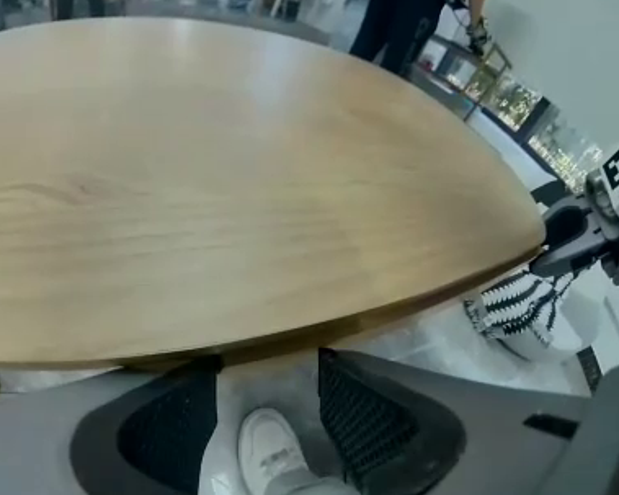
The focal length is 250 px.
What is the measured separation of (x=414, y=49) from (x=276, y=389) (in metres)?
1.547

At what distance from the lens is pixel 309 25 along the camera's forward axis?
2370mm

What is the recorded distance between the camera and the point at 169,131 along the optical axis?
9.5 centimetres

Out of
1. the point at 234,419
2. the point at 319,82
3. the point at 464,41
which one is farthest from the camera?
the point at 464,41

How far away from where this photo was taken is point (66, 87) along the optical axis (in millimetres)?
85

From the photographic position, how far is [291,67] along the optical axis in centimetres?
22.8

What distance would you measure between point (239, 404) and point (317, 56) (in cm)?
62.0

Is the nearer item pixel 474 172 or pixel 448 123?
pixel 474 172

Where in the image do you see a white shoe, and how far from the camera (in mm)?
[268,451], 349 mm

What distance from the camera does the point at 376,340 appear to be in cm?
60.4

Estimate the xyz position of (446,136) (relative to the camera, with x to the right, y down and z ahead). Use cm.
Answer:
(17.5, -13.4, 28.1)

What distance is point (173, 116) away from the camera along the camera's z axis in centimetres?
10.0

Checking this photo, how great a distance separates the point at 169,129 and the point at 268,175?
5.3 centimetres

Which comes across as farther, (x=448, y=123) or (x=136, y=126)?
(x=448, y=123)

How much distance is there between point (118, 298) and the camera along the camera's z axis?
0.184 feet

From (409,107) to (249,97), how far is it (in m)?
0.262

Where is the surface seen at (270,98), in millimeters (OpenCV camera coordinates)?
(-22, -91, 135)

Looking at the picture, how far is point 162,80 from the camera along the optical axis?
0.366ft
